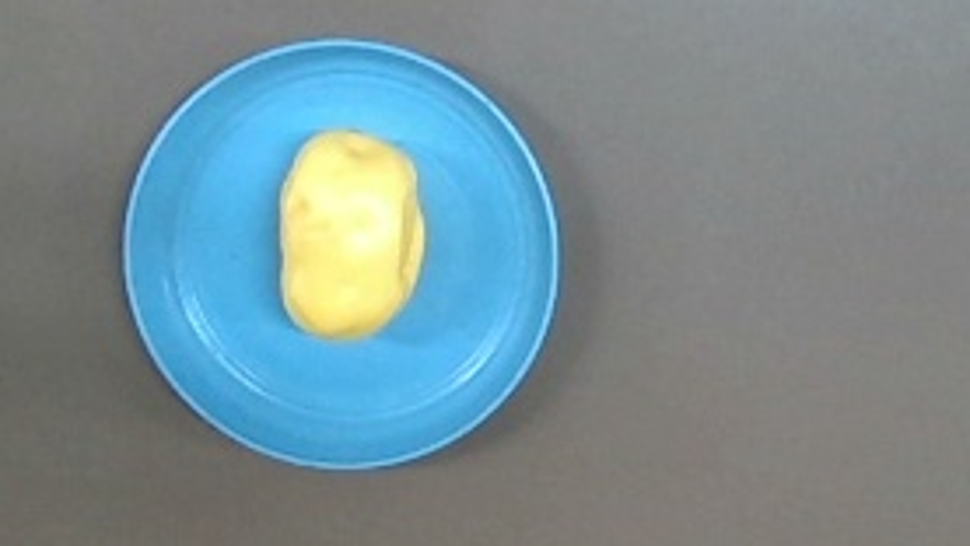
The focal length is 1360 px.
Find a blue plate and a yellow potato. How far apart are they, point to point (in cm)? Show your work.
Blue plate: pixel (369, 404), depth ≈ 63.7 cm
Yellow potato: pixel (355, 236), depth ≈ 58.7 cm
Offset across the image ≈ 8.1 cm
Depth offset = 63.7 - 58.7 = 5.0 cm
Distance = √(offset across the image² + depth offset²) = √(8.1² + 5.0²) = 9.5 cm
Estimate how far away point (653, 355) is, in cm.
64.6
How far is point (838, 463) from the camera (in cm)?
65.3
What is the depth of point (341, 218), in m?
0.587
